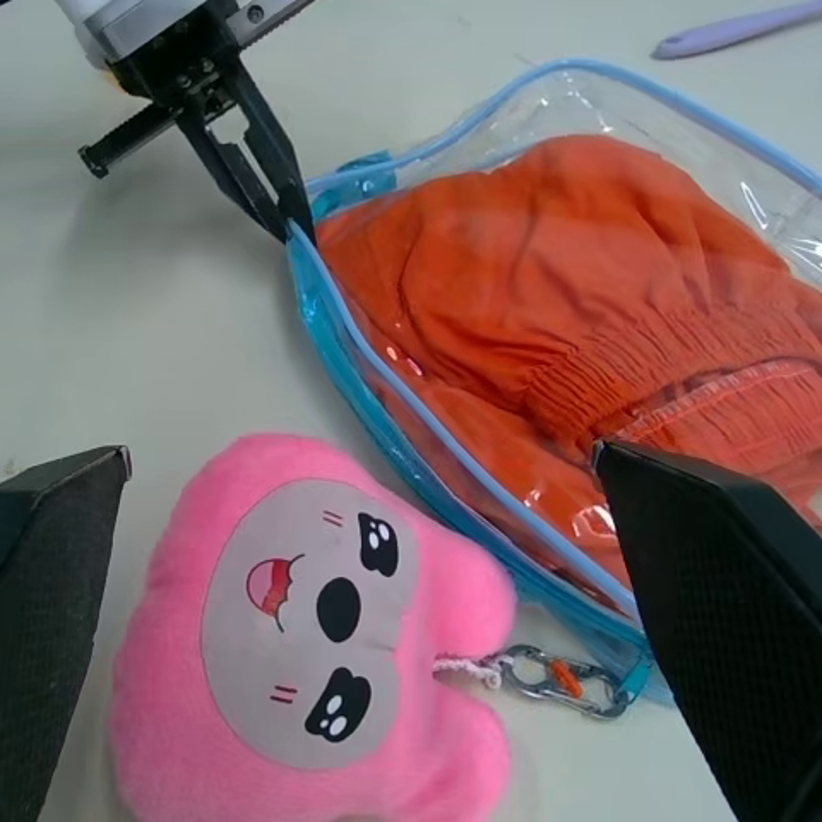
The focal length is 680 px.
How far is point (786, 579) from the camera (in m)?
0.062
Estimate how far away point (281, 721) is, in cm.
14.6
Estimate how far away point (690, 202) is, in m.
0.274
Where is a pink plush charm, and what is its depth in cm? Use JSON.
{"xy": [312, 661], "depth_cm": 15.3}
